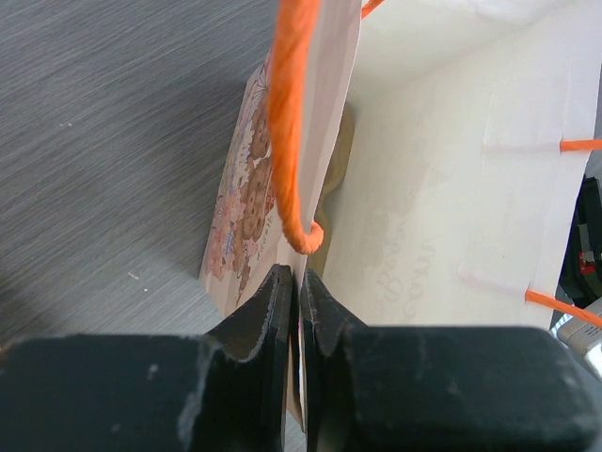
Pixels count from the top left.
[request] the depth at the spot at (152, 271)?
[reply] Around 13.9 in
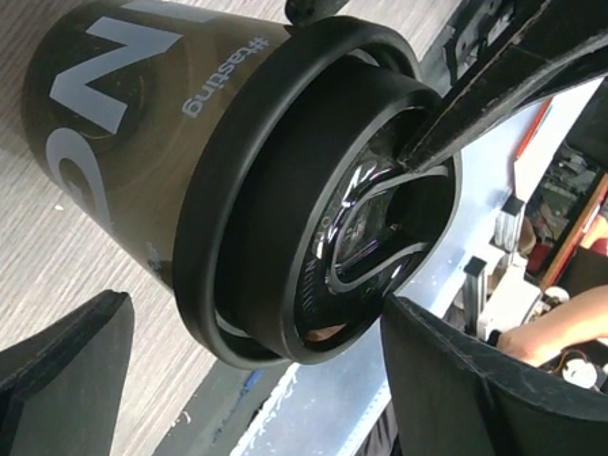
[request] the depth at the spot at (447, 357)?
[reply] Around 3.7 in
